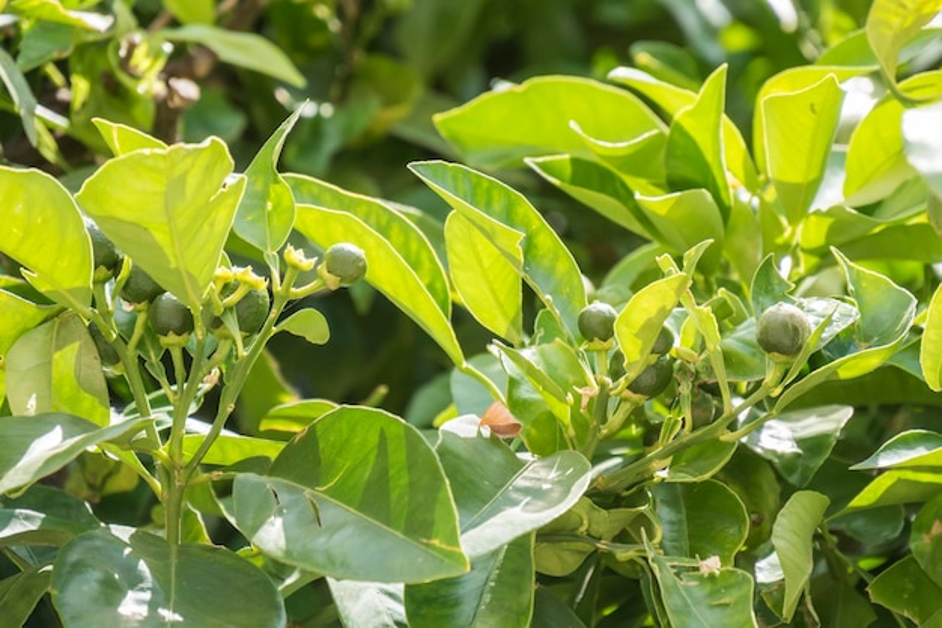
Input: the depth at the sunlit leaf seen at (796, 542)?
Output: Roughly 0.692 metres
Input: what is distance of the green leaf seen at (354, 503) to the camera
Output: Roughly 0.639 metres
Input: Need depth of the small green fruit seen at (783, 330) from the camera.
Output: Roughly 0.676 metres
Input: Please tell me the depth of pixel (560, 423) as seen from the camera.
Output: Roughly 0.727 metres
